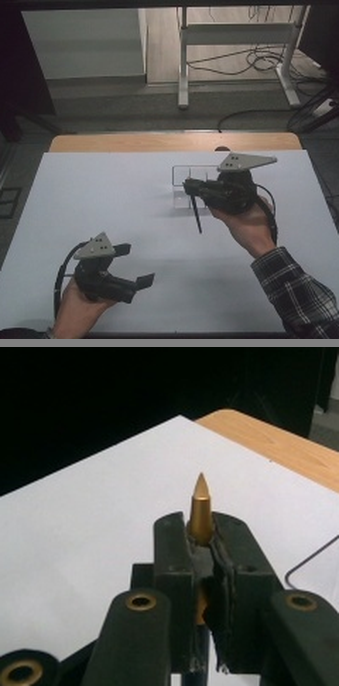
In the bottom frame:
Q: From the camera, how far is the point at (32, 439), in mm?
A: 1001mm.
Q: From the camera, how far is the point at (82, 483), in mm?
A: 499mm.
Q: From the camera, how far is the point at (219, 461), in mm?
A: 497mm.
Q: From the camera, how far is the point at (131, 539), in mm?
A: 403mm.
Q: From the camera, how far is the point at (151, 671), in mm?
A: 54mm.
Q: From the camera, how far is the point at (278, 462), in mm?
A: 512mm.
